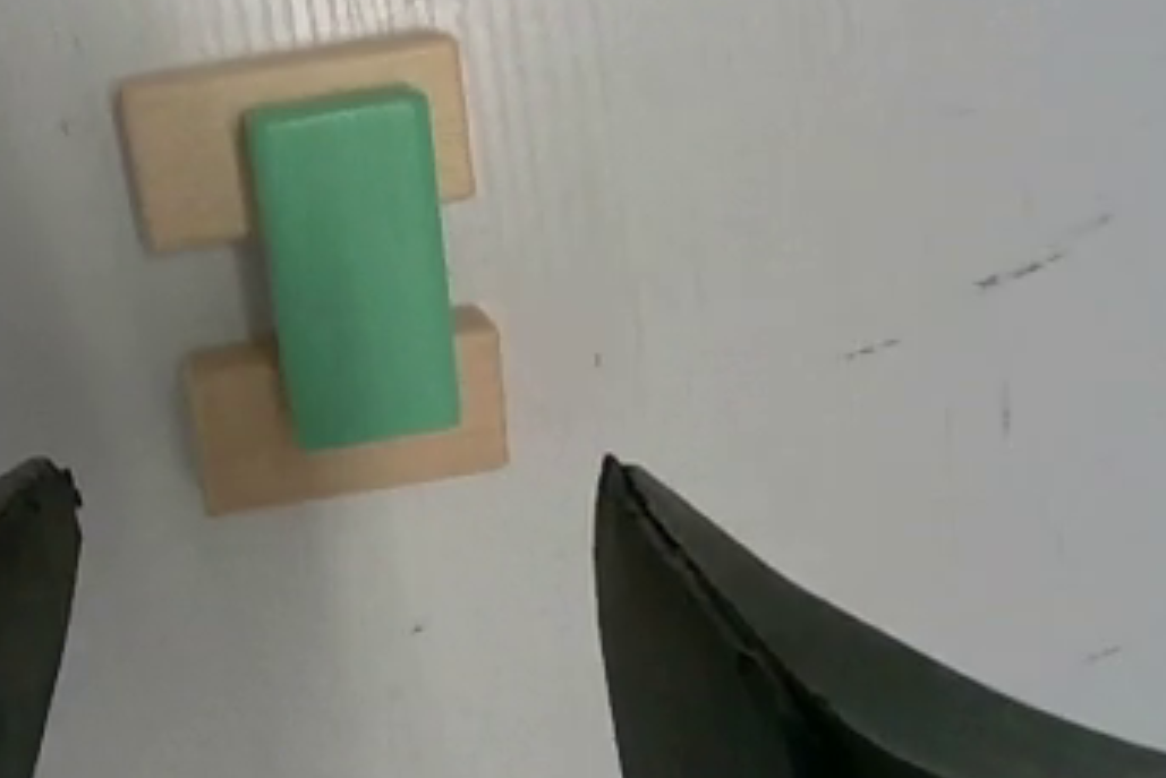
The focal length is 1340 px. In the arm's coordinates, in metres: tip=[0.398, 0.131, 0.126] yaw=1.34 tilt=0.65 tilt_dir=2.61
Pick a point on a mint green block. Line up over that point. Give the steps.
Mint green block: pixel (348, 263)
Where the gripper would land: (230, 282)
Error right in the picture ≈ 0.017 m
Error up in the picture ≈ 0.009 m
Picture right, in the arm's axes = (cos(yaw), sin(yaw)) = (cos(1.34), sin(1.34)) = (0.229, 0.973)
Picture up, in the arm's axes = (-sin(yaw), cos(yaw)) = (-0.973, 0.229)
Move = error right × picture right + error up × picture up = 0.017 × (0.229, 0.973) + 0.009 × (-0.973, 0.229) = (-0.005, 0.019) m
New position = tip + move = (0.398, 0.131) + (-0.005, 0.019) = (0.393, 0.150) m
Distance to move = √((-0.005)² + 0.019²) = 0.01965 m
Lined up before the move (within 0.02 m)? 0.01965 < 0.02, so yes
